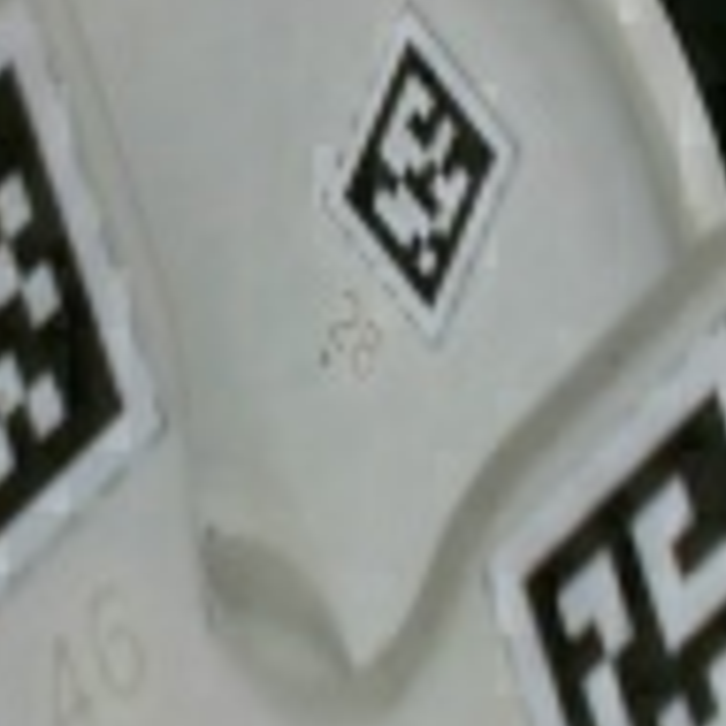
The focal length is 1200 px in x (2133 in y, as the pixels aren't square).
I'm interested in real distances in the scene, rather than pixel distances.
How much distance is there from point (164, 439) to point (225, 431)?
0.372 feet

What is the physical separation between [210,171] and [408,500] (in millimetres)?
50

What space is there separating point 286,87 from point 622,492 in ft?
0.389

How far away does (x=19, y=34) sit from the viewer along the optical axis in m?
0.102

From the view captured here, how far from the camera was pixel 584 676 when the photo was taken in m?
0.111

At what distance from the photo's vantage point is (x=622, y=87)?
0.721 feet

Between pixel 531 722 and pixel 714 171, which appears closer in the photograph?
pixel 531 722

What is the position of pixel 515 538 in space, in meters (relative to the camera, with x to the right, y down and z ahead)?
(0.014, 0.009, 0.109)

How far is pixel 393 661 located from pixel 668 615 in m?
0.025

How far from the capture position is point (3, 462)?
0.337ft

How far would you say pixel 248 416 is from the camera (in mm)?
218

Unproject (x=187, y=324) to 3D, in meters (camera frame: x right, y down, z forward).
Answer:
(-0.032, -0.004, 0.217)

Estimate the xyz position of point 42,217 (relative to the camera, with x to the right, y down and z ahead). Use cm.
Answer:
(-2.8, -0.7, 10.2)

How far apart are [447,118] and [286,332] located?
0.120ft

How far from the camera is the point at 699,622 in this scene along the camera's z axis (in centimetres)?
11.2

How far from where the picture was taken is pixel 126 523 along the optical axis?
0.343 feet

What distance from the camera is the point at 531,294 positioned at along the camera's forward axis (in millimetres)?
225

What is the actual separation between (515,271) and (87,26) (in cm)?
8.2

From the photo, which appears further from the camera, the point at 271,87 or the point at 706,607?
the point at 271,87

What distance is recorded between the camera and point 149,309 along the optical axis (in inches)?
4.10
